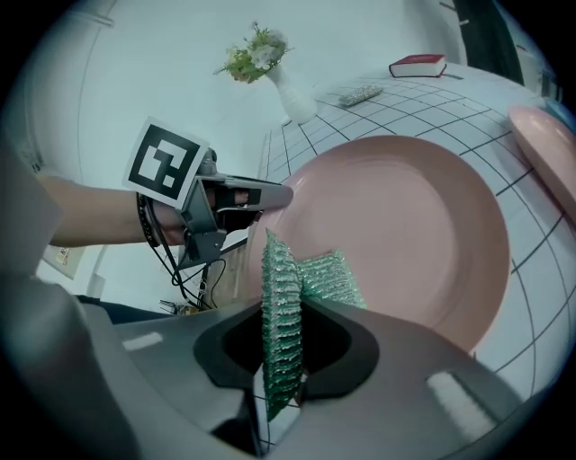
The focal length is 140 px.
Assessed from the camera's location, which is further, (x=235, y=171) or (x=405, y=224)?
(x=235, y=171)

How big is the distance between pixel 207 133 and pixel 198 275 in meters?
1.82

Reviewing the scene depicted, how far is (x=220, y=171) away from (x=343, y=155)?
0.89m

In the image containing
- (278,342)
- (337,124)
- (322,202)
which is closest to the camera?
(278,342)

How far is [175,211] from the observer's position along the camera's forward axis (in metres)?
0.10

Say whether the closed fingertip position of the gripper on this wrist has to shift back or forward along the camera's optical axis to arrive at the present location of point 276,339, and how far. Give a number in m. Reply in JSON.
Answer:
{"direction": "back", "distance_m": 0.045}

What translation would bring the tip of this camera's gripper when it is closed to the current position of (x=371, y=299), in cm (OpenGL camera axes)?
(8.5, -1.1, -0.1)

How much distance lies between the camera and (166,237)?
0.13 metres

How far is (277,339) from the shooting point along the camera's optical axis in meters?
0.06

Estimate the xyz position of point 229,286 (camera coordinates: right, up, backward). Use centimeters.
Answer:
(-65.9, -62.0, -140.2)

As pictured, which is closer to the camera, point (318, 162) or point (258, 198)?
point (258, 198)

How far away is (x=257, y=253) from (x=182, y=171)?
118 millimetres

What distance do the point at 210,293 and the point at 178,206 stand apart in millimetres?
1925

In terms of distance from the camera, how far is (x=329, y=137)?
25.1cm

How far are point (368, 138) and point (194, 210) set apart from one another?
21.2 cm

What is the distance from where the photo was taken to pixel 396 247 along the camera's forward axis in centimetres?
10.2

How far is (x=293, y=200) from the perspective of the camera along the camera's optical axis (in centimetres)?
19.7

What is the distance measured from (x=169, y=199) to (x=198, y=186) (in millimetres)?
28

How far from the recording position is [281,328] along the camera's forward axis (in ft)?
0.21

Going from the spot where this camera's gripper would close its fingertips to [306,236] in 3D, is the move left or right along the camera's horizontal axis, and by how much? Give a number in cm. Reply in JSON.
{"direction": "right", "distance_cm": 3.0}

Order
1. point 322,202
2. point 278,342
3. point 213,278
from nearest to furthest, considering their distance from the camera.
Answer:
point 278,342 < point 322,202 < point 213,278

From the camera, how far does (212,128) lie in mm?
592

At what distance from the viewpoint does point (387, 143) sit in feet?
0.41

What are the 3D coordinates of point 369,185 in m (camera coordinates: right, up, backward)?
(0.097, 0.055, -0.143)

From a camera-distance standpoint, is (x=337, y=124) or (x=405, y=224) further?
(x=337, y=124)

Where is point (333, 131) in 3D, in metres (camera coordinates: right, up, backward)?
(0.102, 0.223, -0.255)

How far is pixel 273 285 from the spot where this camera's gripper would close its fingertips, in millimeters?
39
